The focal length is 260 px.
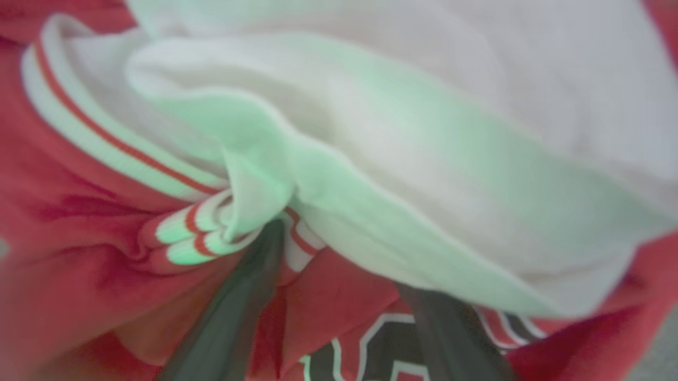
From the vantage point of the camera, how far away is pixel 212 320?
2.45 inches

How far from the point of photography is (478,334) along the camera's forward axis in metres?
0.06

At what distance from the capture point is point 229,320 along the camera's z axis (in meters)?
0.06

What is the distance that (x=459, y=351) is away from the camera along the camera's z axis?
59 mm

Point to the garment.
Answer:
(423,159)

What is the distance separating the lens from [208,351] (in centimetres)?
5.7
